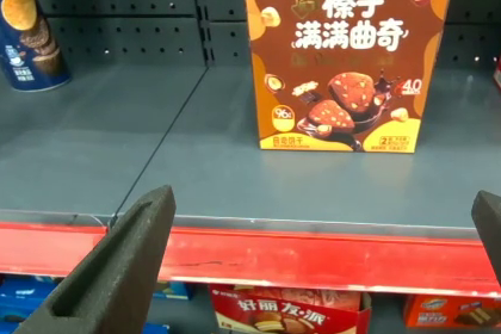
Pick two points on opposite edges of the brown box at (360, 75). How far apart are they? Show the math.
Actual span: about 13.5 cm
Edge pixels: (254, 75), (431, 75)
Apparent span = 431 - 254 = 177 px
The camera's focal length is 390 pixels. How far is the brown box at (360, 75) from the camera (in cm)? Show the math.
Distance from the camera = focal length * actual span / apparent span = 390 * 13.5 / 177 = 29.7 cm
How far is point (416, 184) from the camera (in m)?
0.310
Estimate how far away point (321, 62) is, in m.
0.293
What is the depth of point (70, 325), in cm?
7.4
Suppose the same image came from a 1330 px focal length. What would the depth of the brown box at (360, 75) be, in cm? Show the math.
Distance from the camera = focal length * actual span / apparent span = 1330 * 13.5 / 177 = 101.4 cm
